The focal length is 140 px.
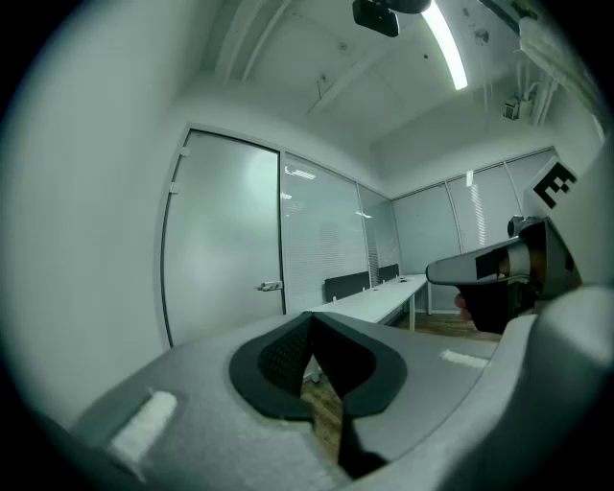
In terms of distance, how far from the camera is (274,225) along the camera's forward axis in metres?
1.179

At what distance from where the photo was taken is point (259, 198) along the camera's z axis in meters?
1.126

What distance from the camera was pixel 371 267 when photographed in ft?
6.195

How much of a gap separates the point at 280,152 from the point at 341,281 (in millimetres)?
1443

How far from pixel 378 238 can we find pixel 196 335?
7.894 feet

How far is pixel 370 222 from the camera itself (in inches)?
81.44

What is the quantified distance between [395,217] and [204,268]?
10.376 ft

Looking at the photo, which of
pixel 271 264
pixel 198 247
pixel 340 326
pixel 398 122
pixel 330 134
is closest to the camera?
pixel 340 326

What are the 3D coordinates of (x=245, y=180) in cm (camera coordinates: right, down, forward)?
(-51.3, -50.6, 106.5)

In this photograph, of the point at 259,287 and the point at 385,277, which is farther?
the point at 385,277

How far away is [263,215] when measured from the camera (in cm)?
112.9

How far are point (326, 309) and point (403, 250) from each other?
2244mm

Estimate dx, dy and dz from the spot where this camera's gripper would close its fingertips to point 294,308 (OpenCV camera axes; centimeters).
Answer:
(-13.1, 50.2, 105.1)

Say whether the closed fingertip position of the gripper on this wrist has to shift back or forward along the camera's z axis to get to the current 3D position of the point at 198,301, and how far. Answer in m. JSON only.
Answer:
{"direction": "forward", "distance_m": 0.644}

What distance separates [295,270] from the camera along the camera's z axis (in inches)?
48.51

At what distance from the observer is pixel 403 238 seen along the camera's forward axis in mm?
2552

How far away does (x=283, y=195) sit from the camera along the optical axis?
1.254 metres

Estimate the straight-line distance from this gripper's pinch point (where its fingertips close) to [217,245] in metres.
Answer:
1.000

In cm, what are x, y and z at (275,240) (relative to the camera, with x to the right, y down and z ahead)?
(-26.8, -2.3, 116.7)

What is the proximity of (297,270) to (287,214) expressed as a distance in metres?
0.508

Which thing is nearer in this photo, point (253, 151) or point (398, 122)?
point (253, 151)

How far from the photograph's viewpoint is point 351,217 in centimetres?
181.3

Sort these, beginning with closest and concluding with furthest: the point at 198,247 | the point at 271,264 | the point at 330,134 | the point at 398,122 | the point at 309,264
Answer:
the point at 198,247 → the point at 271,264 → the point at 309,264 → the point at 330,134 → the point at 398,122

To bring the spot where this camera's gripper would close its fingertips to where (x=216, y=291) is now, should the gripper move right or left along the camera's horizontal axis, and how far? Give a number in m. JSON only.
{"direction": "left", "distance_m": 0.618}

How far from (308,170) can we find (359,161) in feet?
4.374

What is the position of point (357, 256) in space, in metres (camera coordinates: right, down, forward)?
(0.608, 0.168, 1.745)

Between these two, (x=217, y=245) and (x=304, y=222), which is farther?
(x=304, y=222)
